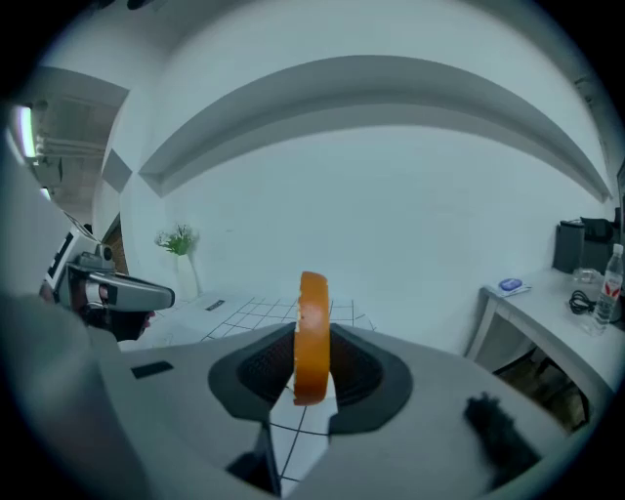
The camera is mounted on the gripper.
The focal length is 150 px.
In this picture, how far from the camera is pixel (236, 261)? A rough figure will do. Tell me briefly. The camera sees pixel (236, 261) at a depth of 55 centimeters.
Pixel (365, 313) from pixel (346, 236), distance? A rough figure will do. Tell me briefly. The distance of pixel (365, 313) from pixel (346, 236) is about 28 centimeters.
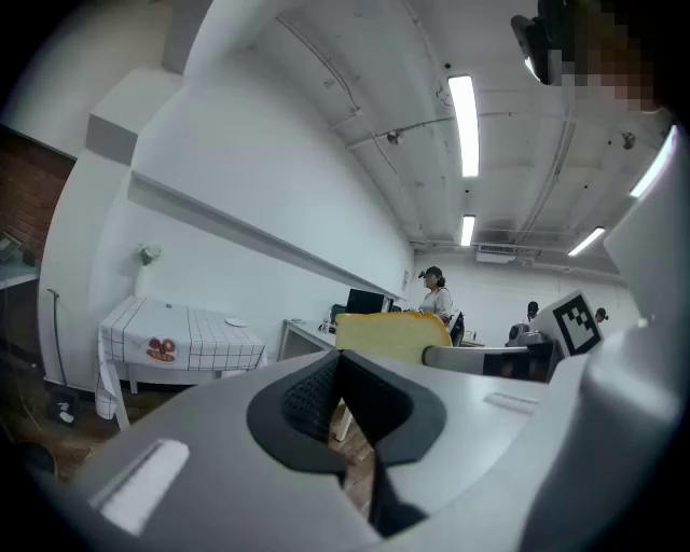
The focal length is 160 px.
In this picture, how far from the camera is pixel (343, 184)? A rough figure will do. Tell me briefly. The camera sees pixel (343, 184) at a depth of 182 centimeters.
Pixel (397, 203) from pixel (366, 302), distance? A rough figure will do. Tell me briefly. The distance of pixel (397, 203) from pixel (366, 302) is about 229 centimeters.
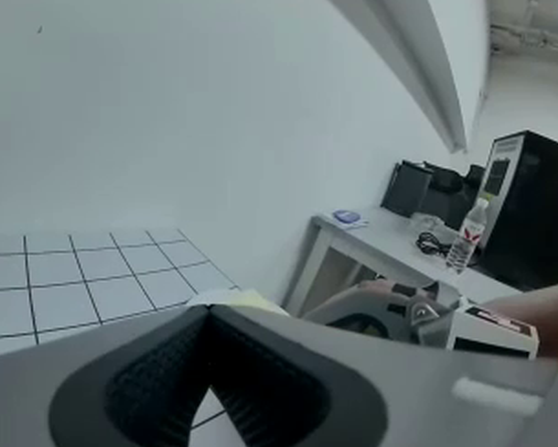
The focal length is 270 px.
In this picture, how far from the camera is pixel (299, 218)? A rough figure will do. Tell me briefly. The camera sees pixel (299, 218) at a depth of 83 centimeters.
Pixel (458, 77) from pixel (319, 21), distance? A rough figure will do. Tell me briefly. The distance of pixel (458, 77) from pixel (319, 21) is about 114 centimeters.
